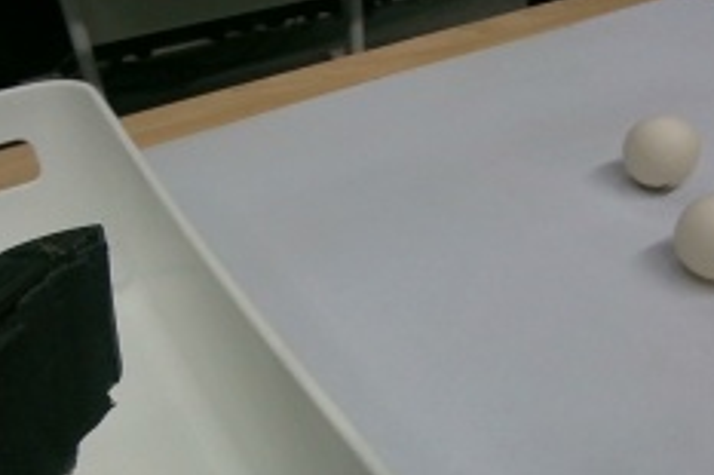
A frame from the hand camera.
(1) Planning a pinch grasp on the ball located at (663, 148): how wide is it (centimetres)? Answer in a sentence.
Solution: The real width of the ball located at (663, 148) is roughly 3.9 centimetres.
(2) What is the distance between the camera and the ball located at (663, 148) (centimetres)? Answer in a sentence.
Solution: The scene depth at the ball located at (663, 148) is 35.2 centimetres.
